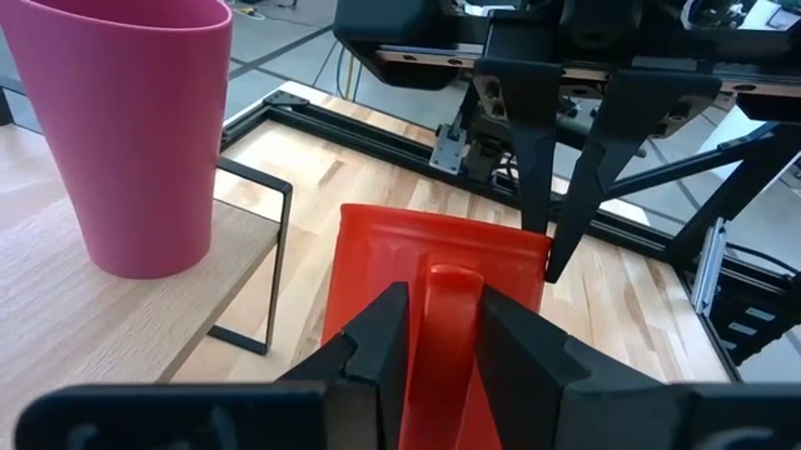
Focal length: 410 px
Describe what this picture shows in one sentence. A black gripper in the foreground holds a red plastic object that looks like a dustpan by its handle while another black gripper is at its far edge, above a wooden table with a pink container on a raised wooden shelf to the left.
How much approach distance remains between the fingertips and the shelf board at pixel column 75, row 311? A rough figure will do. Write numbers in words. Six centimetres.
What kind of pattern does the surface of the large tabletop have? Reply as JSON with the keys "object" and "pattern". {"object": "tabletop", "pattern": "wood grain in strips of lighter and darker tones"}
